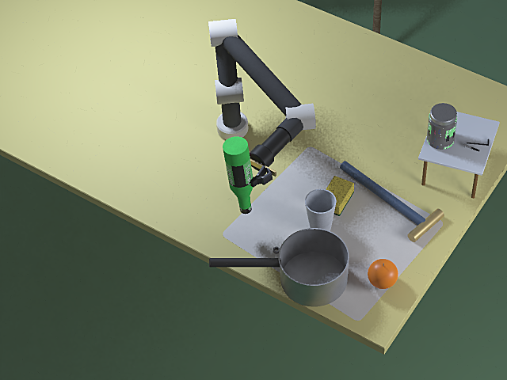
[request] how far away is the pot seen at (305, 266) from the camera in this shot
[reply] 9.8 ft
[request] How far back from the lens is the bottle seen at (239, 170)?
[reply] 9.3 ft
[request] Which is closest to the camera between the jar seen at (442, 126) and the point at (195, 374)?
[reply] the jar seen at (442, 126)
[request] Which is the far one, the point at (404, 214) or the point at (502, 191)?
[reply] the point at (502, 191)
